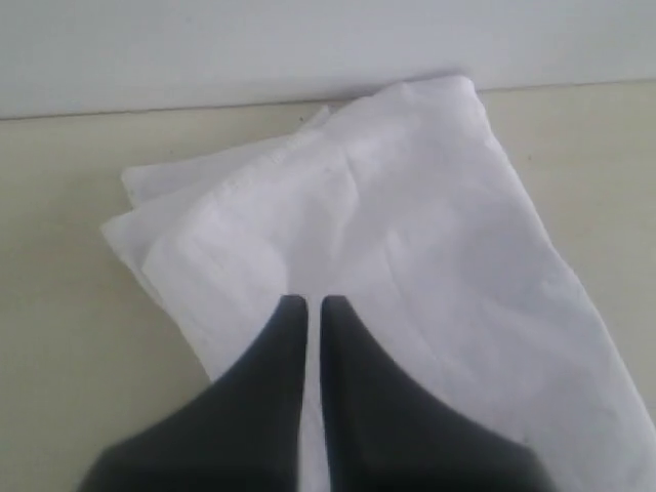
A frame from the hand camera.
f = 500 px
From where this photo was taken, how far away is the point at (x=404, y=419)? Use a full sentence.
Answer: The estimated depth of the point at (x=404, y=419) from the camera is 6.3 cm.
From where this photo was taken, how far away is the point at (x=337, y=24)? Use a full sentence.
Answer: The estimated depth of the point at (x=337, y=24) from the camera is 23.1 cm.
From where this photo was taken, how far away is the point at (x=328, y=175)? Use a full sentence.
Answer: The estimated depth of the point at (x=328, y=175) from the camera is 26.7 cm.
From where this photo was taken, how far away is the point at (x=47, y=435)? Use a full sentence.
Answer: The estimated depth of the point at (x=47, y=435) from the camera is 23.2 cm.
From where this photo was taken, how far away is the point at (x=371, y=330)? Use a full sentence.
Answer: The estimated depth of the point at (x=371, y=330) from the camera is 25.0 cm.
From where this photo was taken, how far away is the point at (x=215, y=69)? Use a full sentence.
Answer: The estimated depth of the point at (x=215, y=69) from the camera is 25.2 cm.
